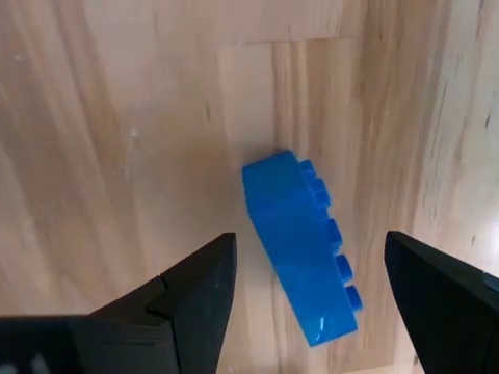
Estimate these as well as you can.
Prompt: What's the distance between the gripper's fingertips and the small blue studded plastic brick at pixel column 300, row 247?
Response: 8 mm

